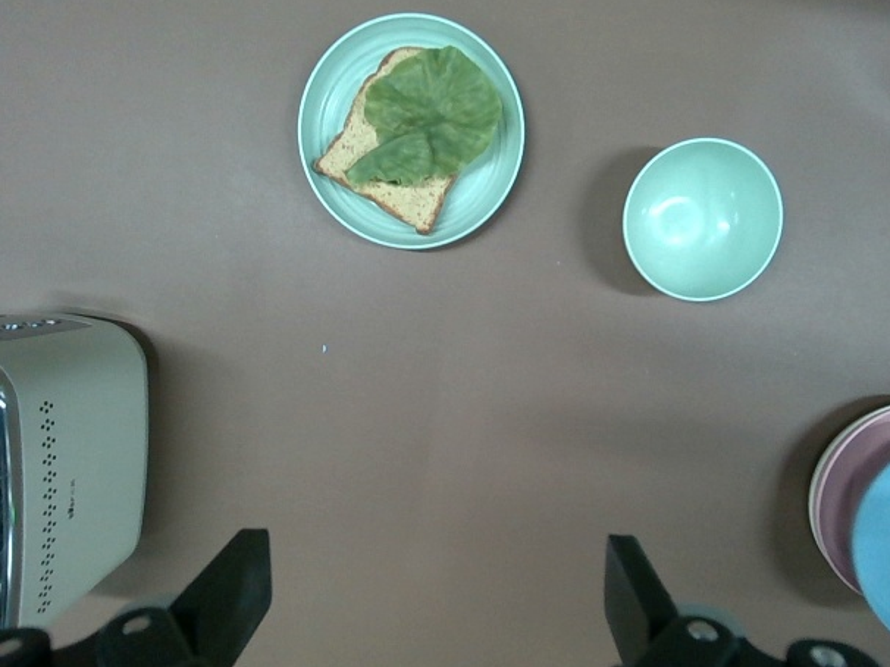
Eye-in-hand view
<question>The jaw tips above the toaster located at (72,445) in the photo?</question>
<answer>no</answer>
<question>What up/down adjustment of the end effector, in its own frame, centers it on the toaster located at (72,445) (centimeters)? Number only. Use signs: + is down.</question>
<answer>3.7</answer>
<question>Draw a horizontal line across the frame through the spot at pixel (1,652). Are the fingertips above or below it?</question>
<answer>above</answer>
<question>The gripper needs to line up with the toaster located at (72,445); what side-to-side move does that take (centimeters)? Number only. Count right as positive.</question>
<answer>-30.4</answer>
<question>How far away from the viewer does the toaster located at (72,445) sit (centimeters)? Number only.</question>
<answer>44.0</answer>
